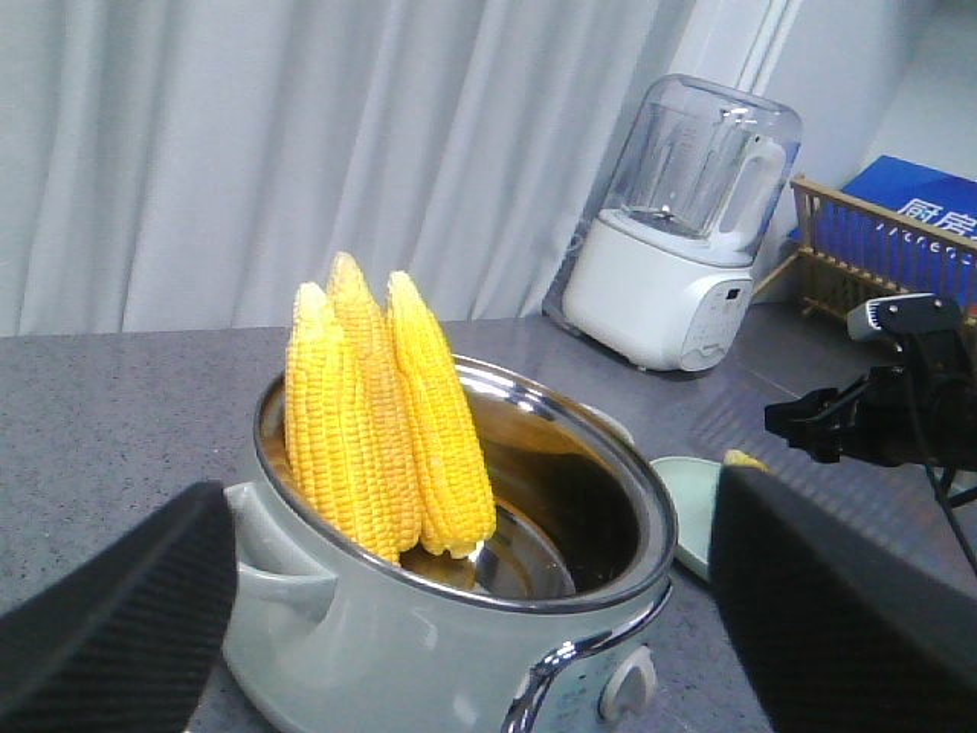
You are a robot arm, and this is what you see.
width (the white blender):
208 millimeters.
the pale green round cooking pot depth value:
315 millimeters.
closer to camera (the shallow pale round plate at pixel (687, 477) vs the white blender):
The shallow pale round plate.
max dimension of the white blender:
353 millimeters.
est. distance the white blender at pixel (660, 289) to the shallow pale round plate at pixel (687, 477):
282 millimeters.
